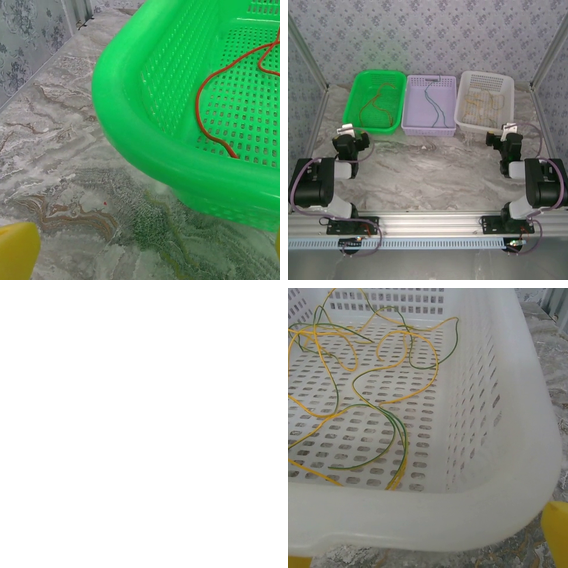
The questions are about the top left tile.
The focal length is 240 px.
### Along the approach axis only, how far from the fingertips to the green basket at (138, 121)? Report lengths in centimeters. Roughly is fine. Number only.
2

